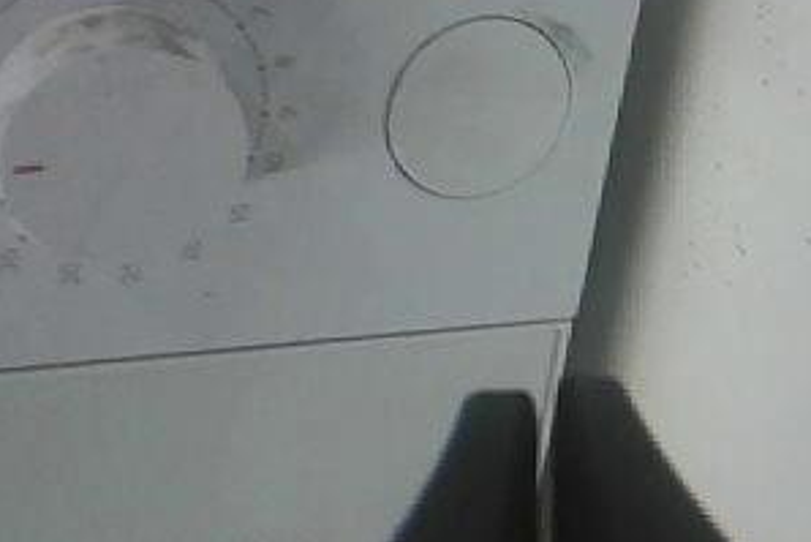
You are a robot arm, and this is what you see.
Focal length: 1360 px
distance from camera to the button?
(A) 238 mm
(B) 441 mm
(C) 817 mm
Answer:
(A)
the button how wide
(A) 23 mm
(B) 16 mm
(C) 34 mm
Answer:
(C)
